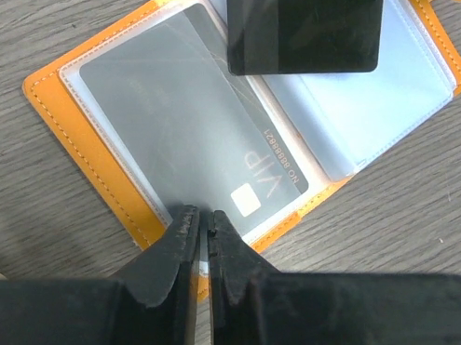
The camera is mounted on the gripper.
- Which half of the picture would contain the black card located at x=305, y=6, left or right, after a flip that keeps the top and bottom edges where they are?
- Left.
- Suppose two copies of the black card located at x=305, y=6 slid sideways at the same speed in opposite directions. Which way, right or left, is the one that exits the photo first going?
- Right.
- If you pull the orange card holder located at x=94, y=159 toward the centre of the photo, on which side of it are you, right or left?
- Right.
